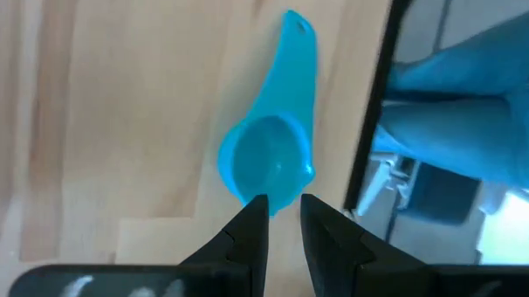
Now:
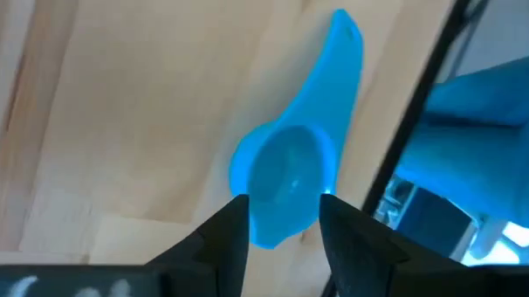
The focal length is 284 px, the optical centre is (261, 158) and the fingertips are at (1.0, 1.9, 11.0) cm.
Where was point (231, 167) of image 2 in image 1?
[218, 161]
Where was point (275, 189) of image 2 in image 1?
[259, 173]
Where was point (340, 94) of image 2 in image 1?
[301, 82]
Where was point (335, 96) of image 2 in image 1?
[296, 85]
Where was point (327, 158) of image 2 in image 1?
[301, 141]
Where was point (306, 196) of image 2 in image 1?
[288, 176]
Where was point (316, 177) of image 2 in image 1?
[295, 159]
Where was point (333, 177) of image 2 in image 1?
[309, 157]
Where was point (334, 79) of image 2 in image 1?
[293, 71]
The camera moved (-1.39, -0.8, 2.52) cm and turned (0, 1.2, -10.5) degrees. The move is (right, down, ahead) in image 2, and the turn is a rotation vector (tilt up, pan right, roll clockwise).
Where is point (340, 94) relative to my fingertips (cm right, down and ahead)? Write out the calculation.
In image 1: (301, 82)
Lens distortion: small
With the camera's turn undone = (301, 82) rotated by (0, -1.2, 10.5) degrees = (308, 90)
Shift in x = 308 - 340 = -32 px
Pixels from centre = 308 - 261 = 47 px
Depth = (focal length × move right - pixels from centre × move ahead) / shift = (284 × (-1.39) - 47 × 2.52) / (-32) = (-394.76 - 118.44) / (-32) = -513.2 / (-32) = 16.0 cm
Right of the camera = (x - centre x) × depth / focal length = (340 - 261) × 16.0 / 284 = 4.5 cm
Down from the camera = (y - centre y) × depth / focal length = (94 - 158) × 16.0 / 284 = -3.6 cm
Offset = (right, down, depth) - fingertips = (4.5, -3.6, 16.0) - (1.0, 1.9, 11.0) = (3.5, -5.5, 5.0) cm
Between the fingers? no
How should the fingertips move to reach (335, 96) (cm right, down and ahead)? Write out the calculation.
In image 1: (296, 85)
Lens distortion: small
With the camera's turn undone = (296, 85) rotated by (0, -1.2, 10.5) degrees = (303, 92)
Shift in x = 303 - 335 = -32 px
Pixels from centre = 303 - 261 = 42 px
Depth = (focal length × move right - pixels from centre × move ahead) / shift = (284 × (-1.39) - 42 × 2.52) / (-32) = (-394.76 - 105.84) / (-32) = -500.6 / (-32) = 15.6 cm
Right of the camera = (x - centre x) × depth / focal length = (335 - 261) × 15.6 / 284 = 4.1 cm
Down from the camera = (y - centre y) × depth / focal length = (96 - 158) × 15.6 / 284 = -3.4 cm
Offset = (right, down, depth) - fingertips = (4.1, -3.4, 15.6) - (1.0, 1.9, 11.0) = (3.1, -5.3, 4.6) cm
Between the fingers? no
